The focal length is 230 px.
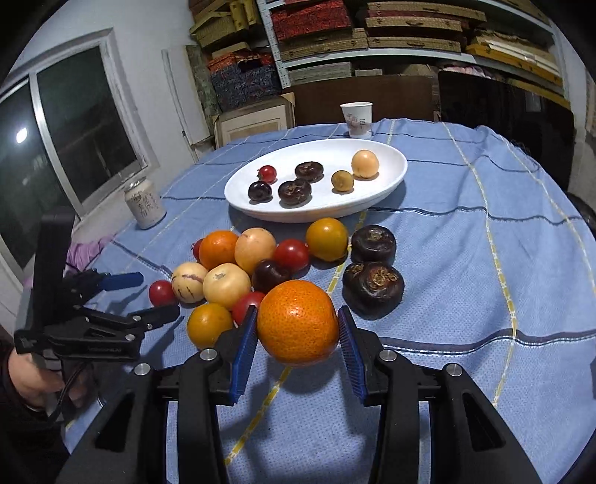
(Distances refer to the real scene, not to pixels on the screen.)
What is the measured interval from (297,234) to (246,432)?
19.6 centimetres

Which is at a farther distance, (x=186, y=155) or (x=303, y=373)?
(x=186, y=155)

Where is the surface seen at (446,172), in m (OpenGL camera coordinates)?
(0.227, 0.125, -0.286)

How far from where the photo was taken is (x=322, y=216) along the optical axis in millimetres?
220

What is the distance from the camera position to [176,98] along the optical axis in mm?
1131

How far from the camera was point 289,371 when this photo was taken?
0.14m

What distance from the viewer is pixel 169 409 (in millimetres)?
127

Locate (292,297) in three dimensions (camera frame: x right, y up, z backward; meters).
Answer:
(-0.003, -0.021, -0.112)

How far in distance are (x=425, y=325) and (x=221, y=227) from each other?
10.43 inches

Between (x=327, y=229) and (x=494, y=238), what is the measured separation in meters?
0.18

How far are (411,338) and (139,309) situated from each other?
0.28 meters

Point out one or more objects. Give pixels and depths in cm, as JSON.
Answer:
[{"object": "white oval plate", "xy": [391, 185], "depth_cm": 21.6}, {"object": "blue cloth", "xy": [465, 298], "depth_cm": 14.4}]

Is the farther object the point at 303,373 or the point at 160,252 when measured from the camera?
the point at 160,252

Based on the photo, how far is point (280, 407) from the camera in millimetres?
122

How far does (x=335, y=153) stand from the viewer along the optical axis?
0.38 metres

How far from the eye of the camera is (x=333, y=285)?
0.19 meters

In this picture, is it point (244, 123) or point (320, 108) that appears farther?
point (244, 123)

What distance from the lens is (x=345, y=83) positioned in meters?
1.02
